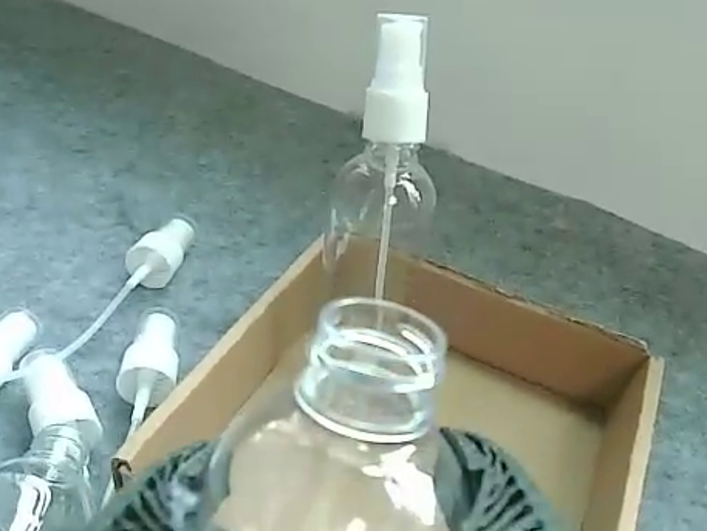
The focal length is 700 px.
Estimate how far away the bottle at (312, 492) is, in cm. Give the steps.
Physical size ≈ 3.8 cm
Edge pixels: (201, 492), (449, 492)
Size in pixels = 449 − 201 = 248 px
Depth = focal length × physical size ÷ size in pixels = 700 × 3.8 ÷ 248 = 10.7 cm
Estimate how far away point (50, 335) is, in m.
0.30
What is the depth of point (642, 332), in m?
0.36
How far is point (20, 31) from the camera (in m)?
0.52
